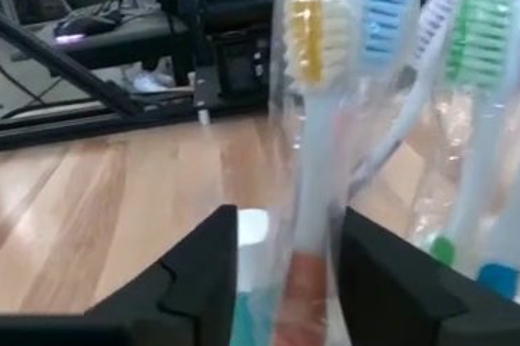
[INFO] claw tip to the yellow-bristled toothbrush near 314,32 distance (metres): 0.05
